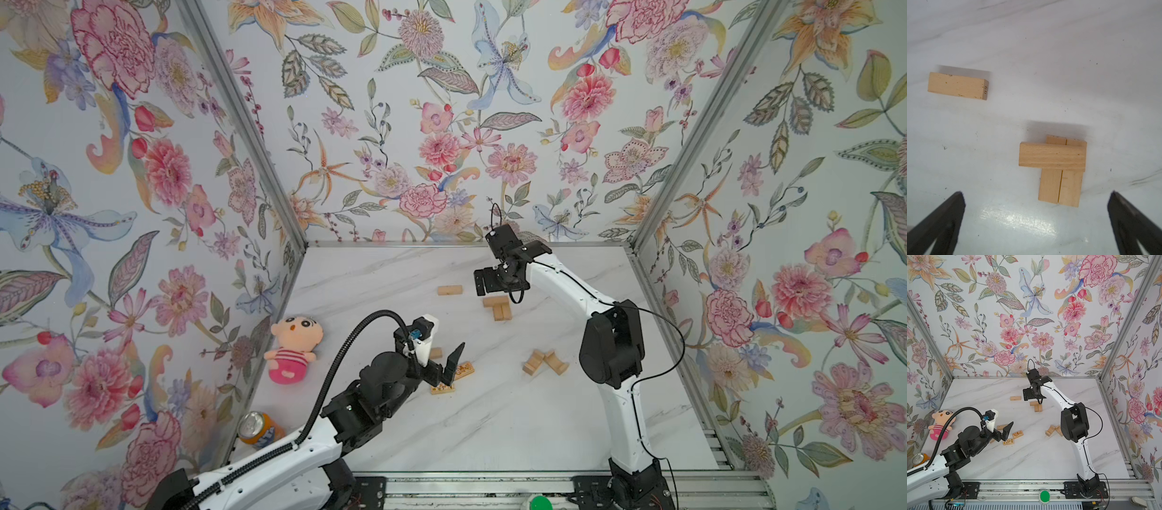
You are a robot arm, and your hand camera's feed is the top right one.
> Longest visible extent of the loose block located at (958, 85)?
About 7.8 cm
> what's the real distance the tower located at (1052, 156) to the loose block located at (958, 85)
About 14.4 cm
